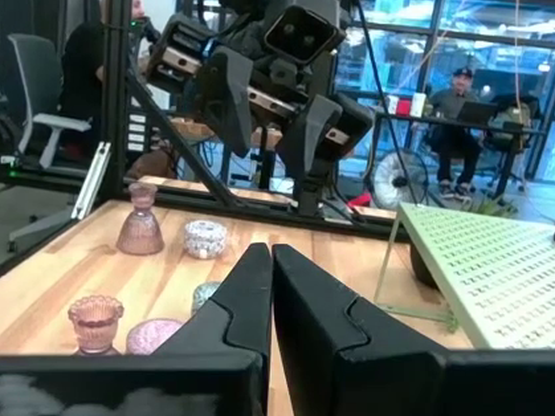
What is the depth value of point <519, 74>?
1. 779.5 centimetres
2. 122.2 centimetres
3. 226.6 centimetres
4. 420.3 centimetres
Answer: 4.
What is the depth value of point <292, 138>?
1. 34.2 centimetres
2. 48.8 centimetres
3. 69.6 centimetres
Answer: 1.
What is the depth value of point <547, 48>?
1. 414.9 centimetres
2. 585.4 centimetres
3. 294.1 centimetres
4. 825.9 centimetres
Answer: 1.
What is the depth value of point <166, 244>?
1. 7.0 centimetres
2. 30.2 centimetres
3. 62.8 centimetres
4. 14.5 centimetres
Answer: 3.
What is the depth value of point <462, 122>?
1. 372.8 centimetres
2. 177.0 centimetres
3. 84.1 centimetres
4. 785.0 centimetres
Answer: 1.
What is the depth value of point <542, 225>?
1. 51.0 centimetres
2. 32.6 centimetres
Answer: 1.
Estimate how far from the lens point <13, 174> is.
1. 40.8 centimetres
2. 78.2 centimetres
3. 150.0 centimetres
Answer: 2.
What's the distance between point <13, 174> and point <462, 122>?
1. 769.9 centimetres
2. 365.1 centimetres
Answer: 2.
